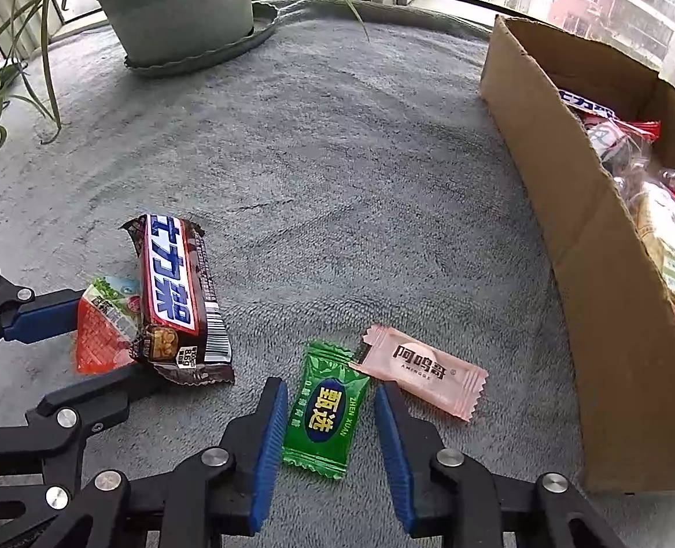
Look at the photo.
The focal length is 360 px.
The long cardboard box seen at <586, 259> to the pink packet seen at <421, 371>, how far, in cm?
About 7.8cm apart.

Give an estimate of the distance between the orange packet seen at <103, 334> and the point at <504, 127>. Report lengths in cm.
Approximately 22.6cm.

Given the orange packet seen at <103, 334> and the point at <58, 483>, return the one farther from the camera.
The orange packet seen at <103, 334> is more distant.

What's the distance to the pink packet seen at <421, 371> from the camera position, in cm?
Roughly 12.3cm.

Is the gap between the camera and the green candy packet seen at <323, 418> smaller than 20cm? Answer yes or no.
yes

